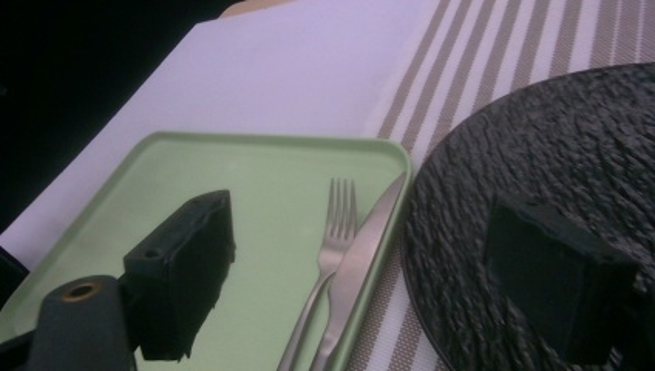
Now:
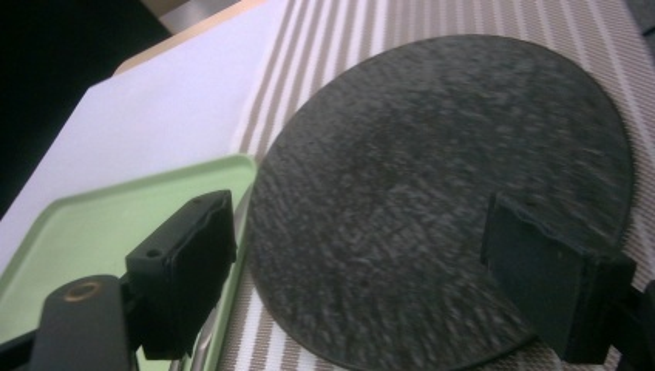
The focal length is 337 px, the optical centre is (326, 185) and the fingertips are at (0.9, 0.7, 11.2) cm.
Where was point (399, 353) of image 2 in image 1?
out of view
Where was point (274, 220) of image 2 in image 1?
[437, 234]
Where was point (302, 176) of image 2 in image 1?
[474, 190]
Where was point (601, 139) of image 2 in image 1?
out of view
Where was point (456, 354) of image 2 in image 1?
out of view
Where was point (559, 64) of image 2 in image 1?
out of view
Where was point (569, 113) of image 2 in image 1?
out of view
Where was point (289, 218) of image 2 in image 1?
[457, 237]
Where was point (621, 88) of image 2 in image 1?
out of view
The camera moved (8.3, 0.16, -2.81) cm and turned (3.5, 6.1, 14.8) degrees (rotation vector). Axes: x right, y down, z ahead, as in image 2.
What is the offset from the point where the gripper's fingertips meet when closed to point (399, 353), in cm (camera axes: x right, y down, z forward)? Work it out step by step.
Same point in image 1: out of view, so can't triangulate
Depth by eye ≈ 14.3 cm
Right of the camera = (x − centre x) × depth / focal length = (399 − 326) × 14.3 / 337 = 3.1 cm
Down from the camera = (y − centre y) × depth / focal length = (353 − 185) × 14.3 / 337 = 7.1 cm
From the fingertips = (right, down, depth) − fingertips = (3.1, 7.1, 14.3) − (0.9, 0.7, 11.2) = (2.2, 6.4, 3.1) cm
Between the fingers? no
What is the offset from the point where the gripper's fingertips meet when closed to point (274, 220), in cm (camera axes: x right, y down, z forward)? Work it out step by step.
Same point in image 1: (437, 234)
Lens distortion: small
With the camera's turn undone = (437, 234) rotated by (-3.5, -6.1, -14.8) degrees = (411, 228)
Disparity in x = 411 − 274 = 137 px
Pixels from centre = 411 − 326 = 85 px
Depth = (focal length × move right − pixels from centre × move ahead) / disparity = (337 × 8.3 − 85 × (-2.81)) / 137 = (2797.1 − (-238.85)) / 137 = 3035.95 / 137 = 22.2 cm
Right of the camera = (x − centre x) × depth / focal length = (274 − 326) × 22.2 / 337 = -3.4 cm
Down from the camera = (y − centre y) × depth / focal length = (220 − 185) × 22.2 / 337 = 2.3 cm
From the fingertips = (right, down, depth) − fingertips = (-3.4, 2.3, 22.2) − (0.9, 0.7, 11.2) = (-4.3, 1.6, 11.0) cm
Between the fingers? no
